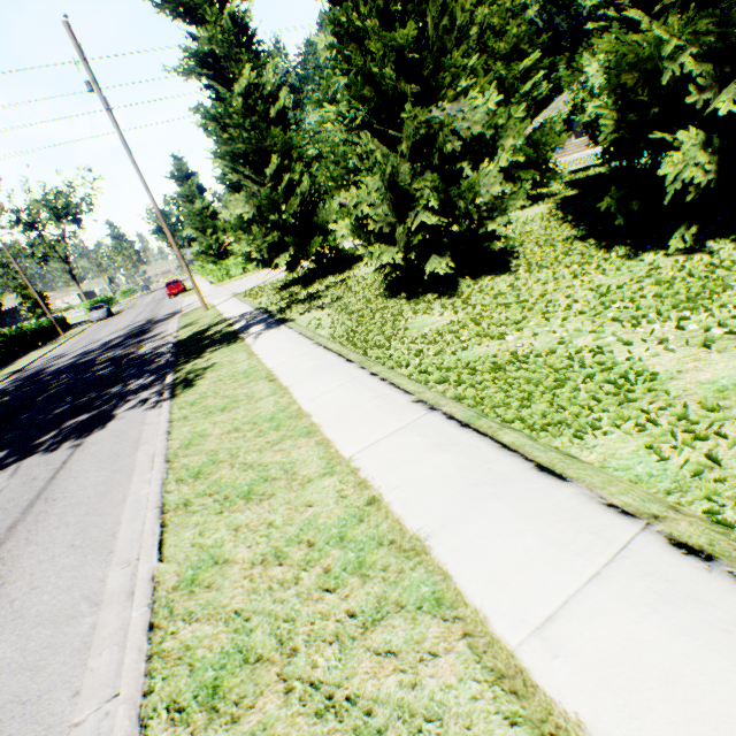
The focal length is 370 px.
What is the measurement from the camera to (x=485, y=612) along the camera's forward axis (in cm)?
212

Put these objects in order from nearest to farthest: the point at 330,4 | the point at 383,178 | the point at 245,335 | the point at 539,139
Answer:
the point at 383,178 < the point at 330,4 < the point at 245,335 < the point at 539,139

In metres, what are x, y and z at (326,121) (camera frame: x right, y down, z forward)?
(-7.93, -46.63, 69.56)

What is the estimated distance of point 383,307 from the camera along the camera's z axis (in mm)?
9086

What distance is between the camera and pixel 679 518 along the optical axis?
2.26m

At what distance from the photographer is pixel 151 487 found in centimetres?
455

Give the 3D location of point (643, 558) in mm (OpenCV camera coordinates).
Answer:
(1592, 1100, 2127)

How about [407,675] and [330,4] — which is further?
[330,4]

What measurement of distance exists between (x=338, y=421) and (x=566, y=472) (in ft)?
8.53

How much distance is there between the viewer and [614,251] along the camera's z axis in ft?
25.0

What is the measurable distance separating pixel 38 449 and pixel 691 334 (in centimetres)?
1107

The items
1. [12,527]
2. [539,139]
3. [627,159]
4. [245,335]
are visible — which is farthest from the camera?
[539,139]

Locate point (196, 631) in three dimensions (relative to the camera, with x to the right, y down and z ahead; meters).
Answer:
(-1.20, 1.84, 2.56)

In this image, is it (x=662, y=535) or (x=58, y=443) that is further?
(x=58, y=443)

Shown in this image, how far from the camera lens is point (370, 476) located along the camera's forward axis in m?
3.49

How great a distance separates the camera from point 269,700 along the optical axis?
2.04m

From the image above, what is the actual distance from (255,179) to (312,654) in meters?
16.4

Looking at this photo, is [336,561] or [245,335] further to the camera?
[245,335]

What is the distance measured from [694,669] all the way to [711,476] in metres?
1.43

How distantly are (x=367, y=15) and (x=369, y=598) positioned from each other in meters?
8.33

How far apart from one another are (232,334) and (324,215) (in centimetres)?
712

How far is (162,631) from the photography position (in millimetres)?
2645

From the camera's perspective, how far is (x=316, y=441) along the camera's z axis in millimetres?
4336
